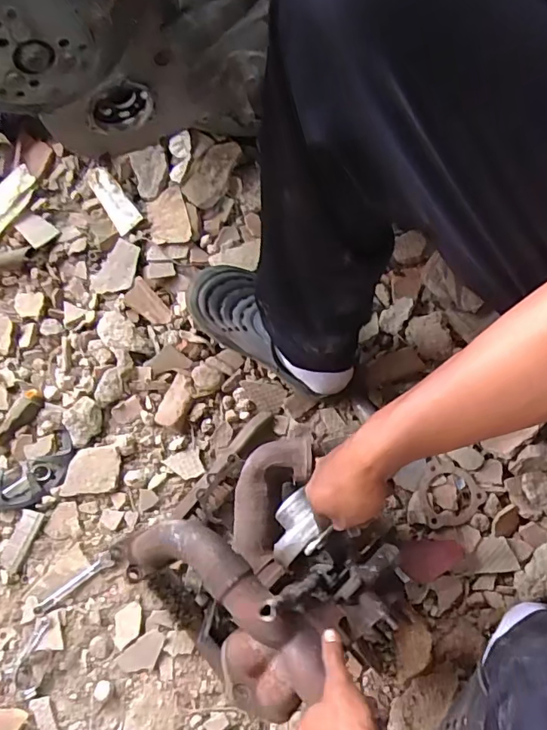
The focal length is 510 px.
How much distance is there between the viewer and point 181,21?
0.50 m

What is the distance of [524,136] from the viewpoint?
341 millimetres

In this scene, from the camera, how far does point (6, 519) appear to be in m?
0.75

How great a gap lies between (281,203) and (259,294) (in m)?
0.15

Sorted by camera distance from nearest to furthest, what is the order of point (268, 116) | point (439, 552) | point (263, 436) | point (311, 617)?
point (268, 116), point (311, 617), point (439, 552), point (263, 436)

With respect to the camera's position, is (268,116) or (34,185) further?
(34,185)

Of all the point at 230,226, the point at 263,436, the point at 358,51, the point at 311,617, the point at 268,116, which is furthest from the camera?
the point at 230,226

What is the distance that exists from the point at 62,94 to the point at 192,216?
1.370ft

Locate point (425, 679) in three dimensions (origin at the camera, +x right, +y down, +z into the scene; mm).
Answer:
(199, 412, 618)

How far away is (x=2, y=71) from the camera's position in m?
0.39

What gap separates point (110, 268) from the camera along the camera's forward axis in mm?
830

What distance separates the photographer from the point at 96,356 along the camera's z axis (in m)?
0.81

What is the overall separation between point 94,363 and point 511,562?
2.202ft

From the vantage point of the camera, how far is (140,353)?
31.22 inches

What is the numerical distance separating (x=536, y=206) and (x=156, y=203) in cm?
64.4

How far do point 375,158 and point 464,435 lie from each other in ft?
0.70

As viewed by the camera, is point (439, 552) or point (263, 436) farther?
point (263, 436)

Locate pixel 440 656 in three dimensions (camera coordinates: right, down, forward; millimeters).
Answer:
(224, 389, 630)

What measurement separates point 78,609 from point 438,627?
1.618ft

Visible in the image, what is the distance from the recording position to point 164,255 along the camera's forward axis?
0.83m

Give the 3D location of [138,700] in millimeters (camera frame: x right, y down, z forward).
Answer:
(-178, 450, 663)

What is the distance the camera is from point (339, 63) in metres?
0.34

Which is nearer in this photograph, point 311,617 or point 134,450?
point 311,617
